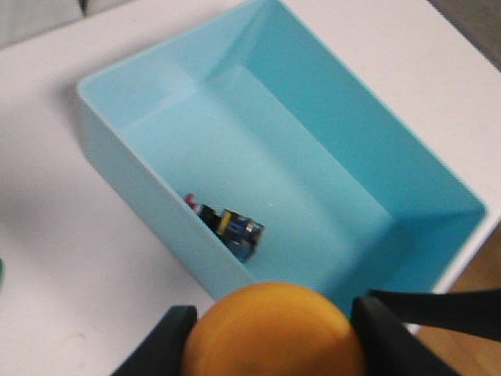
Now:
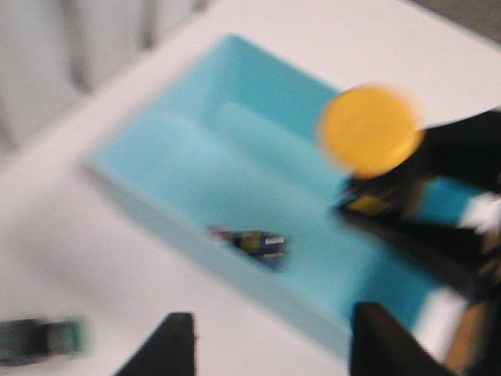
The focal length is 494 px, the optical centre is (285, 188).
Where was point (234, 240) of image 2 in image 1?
[210, 217]
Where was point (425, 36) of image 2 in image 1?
[448, 56]
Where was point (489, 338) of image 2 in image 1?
moved
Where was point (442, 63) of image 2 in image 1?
[458, 88]
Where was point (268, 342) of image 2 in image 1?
hidden
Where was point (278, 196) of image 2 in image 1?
[264, 181]
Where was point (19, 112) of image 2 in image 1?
[0, 9]
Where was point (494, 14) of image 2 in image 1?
out of view
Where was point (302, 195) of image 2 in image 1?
[290, 186]
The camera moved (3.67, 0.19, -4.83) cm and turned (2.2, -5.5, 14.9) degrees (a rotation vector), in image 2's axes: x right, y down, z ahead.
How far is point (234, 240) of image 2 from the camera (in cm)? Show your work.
Same point in image 1: (210, 217)
Lens distortion: small
Without the rotation = (210, 217) rotated by (-2.2, 5.5, -14.9) degrees = (270, 248)
Disparity in x = 270 - 234 = 36 px
Pixels from centre = 270 - 285 = -15 px
Depth = (focal length * move right - pixels from centre * move ahead) / disparity = (494 * 3.67 - (-15) * (-4.83)) / 36 = (1812.98 - 72.45) / 36 = 1740.53 / 36 = 48.3 cm
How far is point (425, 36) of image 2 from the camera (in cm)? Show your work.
Same point in image 1: (448, 56)
Lens distortion: small
Without the rotation = (448, 56) rotated by (-2.2, 5.5, -14.9) degrees = (461, 28)
Disparity in x = 461 - 425 = 36 px
Pixels from centre = 461 - 285 = 176 px
Depth = (focal length * move right - pixels from centre * move ahead) / disparity = (494 * 3.67 - 176 * (-4.83)) / 36 = (1812.98 - (-850.08)) / 36 = 2663.06 / 36 = 74.0 cm
